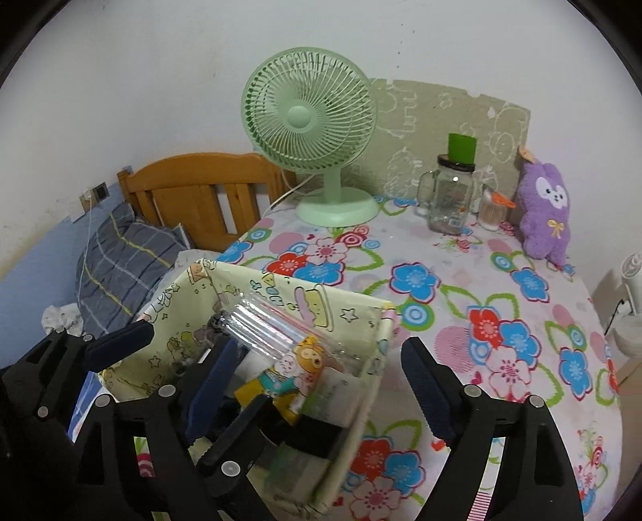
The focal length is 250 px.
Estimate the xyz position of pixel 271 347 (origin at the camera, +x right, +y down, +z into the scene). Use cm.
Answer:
(-3.6, 5.4, 17.7)

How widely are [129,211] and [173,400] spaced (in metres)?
1.235

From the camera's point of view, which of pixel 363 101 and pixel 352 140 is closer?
pixel 363 101

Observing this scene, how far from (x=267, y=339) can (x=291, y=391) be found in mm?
46

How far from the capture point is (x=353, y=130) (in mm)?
310

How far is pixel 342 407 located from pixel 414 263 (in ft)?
0.994

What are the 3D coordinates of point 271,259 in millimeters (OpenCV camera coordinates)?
(-76, -25, 392)

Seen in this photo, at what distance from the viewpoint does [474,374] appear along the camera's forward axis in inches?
8.29

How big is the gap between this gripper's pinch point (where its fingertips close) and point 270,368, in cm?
5.1

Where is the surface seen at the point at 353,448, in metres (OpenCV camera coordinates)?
(0.018, 0.088, 0.102)

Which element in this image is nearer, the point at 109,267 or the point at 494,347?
the point at 494,347

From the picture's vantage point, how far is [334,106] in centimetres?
28.4

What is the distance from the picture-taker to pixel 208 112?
22.05 inches

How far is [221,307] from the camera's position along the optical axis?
26.1cm

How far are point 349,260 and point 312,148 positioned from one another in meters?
0.181

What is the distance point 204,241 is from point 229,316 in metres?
0.796

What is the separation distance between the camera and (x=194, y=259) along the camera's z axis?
587mm

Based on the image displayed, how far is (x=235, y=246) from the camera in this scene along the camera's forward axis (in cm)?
43.5

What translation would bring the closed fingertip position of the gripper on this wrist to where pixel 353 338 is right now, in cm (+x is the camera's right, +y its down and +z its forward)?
(2.7, 1.6, 7.1)

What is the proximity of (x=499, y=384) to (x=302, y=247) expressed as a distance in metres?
0.353

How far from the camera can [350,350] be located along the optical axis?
0.211 meters

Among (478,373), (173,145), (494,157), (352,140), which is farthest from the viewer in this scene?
(173,145)

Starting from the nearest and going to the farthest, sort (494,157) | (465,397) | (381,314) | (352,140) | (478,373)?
(465,397)
(381,314)
(478,373)
(352,140)
(494,157)

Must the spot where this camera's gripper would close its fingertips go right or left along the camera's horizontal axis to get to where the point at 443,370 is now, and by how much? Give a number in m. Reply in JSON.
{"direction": "right", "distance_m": 0.046}

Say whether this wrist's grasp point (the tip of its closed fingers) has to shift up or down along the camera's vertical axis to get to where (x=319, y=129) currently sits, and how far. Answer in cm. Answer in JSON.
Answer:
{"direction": "up", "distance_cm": 24.4}

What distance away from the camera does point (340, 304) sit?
0.188m

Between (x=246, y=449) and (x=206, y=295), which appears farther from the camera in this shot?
(x=206, y=295)
